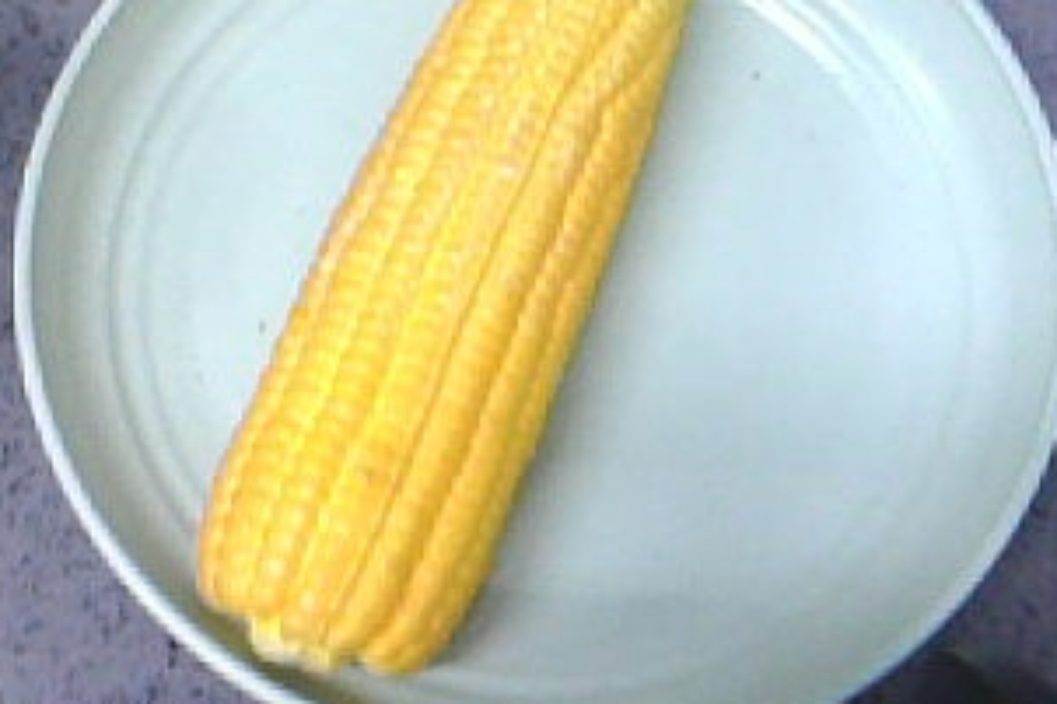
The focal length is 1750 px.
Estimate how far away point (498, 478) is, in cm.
29.8
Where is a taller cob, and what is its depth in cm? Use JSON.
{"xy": [362, 499], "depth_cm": 28.7}
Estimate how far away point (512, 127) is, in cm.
30.0
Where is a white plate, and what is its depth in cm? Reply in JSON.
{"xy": [810, 408], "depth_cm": 33.5}
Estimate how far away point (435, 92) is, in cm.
30.8
